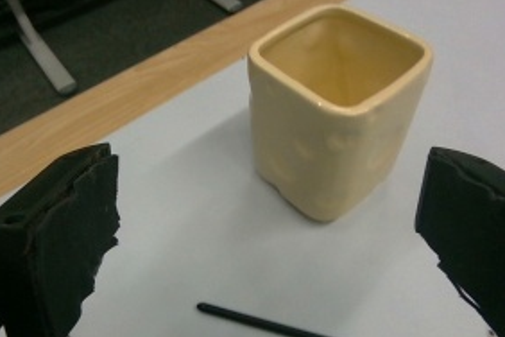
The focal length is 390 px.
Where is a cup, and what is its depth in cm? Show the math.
Position in the image: (337, 67)
Endpoints: (285, 195), (360, 13)
Apparent span = √((360 - 285)² + (195 - 13)²) = 197 px
Real span ≈ 12.8 cm
Depth = focal length × real span / apparent span = 390 × 12.8 / 197 = 25.3 cm
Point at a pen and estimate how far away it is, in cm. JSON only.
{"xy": [265, 325], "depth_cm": 23.2}
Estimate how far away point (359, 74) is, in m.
0.27
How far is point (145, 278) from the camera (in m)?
0.26
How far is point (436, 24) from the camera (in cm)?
41.4
